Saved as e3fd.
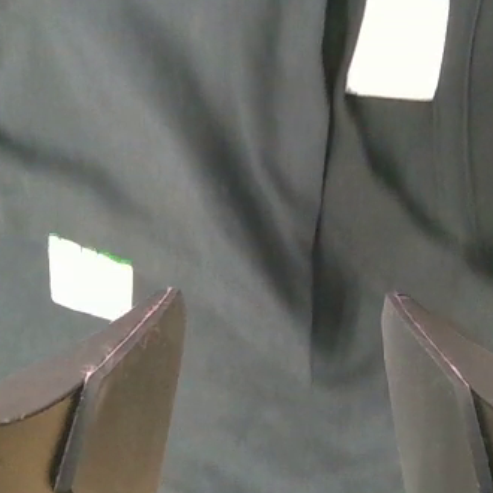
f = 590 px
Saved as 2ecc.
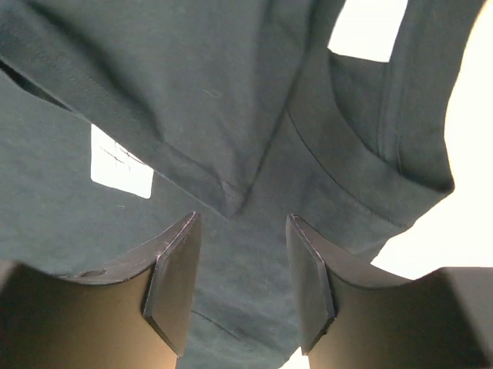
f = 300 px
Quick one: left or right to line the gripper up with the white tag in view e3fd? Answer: right
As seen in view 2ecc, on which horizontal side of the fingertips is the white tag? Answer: left
